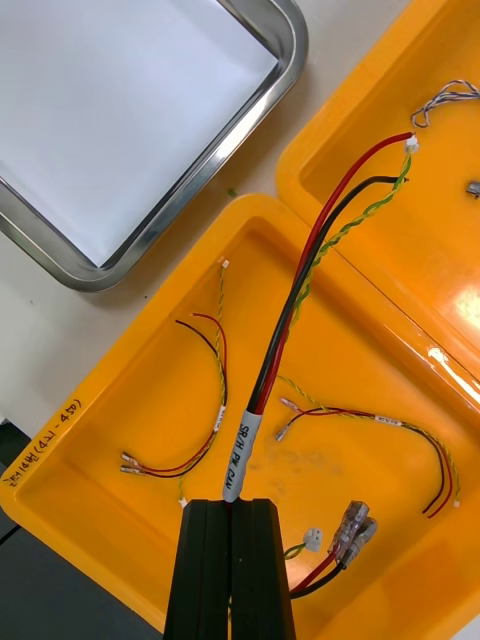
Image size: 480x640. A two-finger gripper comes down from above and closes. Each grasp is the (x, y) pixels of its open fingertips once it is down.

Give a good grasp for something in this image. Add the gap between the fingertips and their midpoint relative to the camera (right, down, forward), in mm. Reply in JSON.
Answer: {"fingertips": [[341, 211], [432, 150]], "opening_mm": 75, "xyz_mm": [111, -99, 280]}

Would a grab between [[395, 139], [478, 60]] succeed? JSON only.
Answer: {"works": false, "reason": "blocked"}

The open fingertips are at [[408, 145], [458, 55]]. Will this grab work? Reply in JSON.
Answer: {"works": false, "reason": "blocked"}

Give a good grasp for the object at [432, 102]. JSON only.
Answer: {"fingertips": [[420, 82], [451, 112]]}

